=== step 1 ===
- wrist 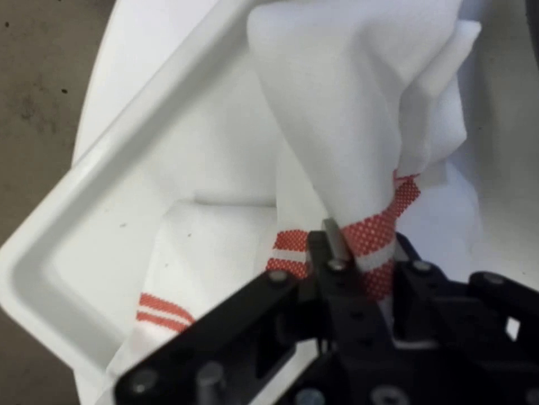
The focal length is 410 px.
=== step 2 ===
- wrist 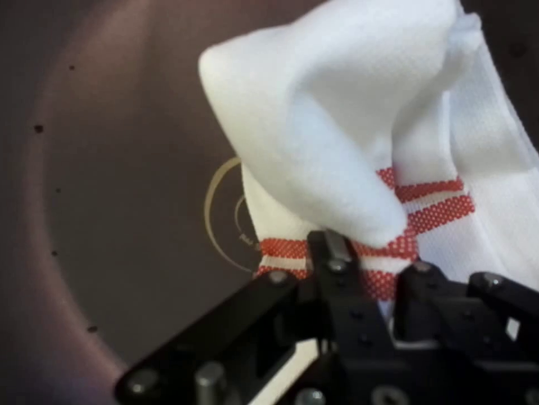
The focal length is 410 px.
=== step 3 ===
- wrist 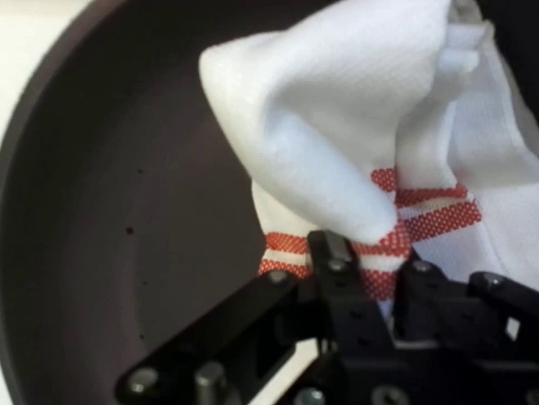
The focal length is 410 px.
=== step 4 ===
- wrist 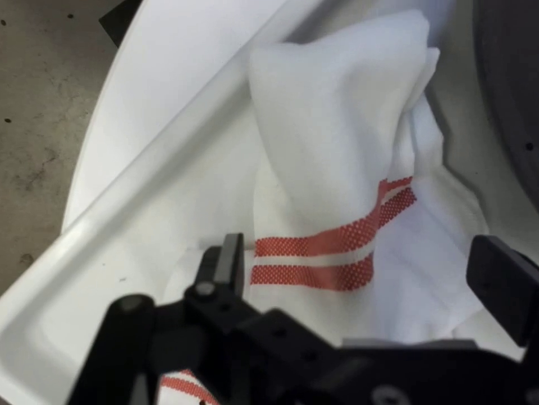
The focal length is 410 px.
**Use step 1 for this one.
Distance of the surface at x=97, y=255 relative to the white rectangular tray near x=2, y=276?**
54mm

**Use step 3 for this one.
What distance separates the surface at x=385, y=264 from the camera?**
137mm

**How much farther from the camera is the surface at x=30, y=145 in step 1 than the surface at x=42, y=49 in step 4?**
142mm

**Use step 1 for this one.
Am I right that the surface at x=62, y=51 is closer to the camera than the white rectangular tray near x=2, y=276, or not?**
No

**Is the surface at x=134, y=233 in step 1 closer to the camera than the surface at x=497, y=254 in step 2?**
No

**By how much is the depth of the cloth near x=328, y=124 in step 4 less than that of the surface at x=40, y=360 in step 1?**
1102mm

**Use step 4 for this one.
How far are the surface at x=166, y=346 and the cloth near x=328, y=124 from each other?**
98mm

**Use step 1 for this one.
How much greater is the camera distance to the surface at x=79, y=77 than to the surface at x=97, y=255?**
733mm

